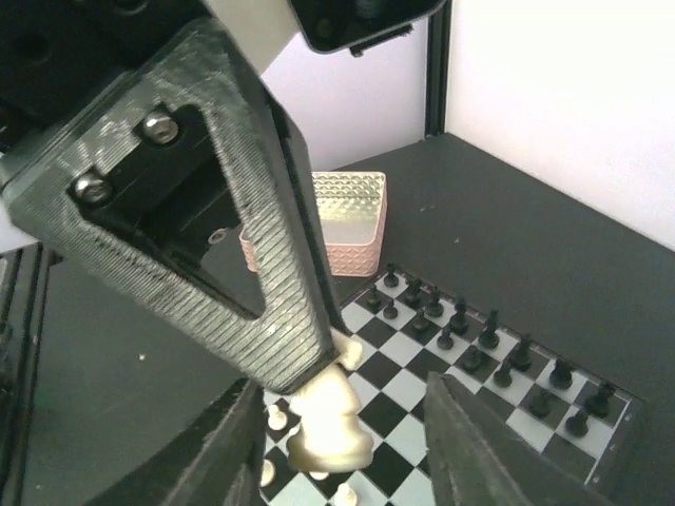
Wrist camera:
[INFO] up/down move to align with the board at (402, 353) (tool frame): 186 mm down
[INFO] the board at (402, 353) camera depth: 394 mm
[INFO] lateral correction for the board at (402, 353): Right
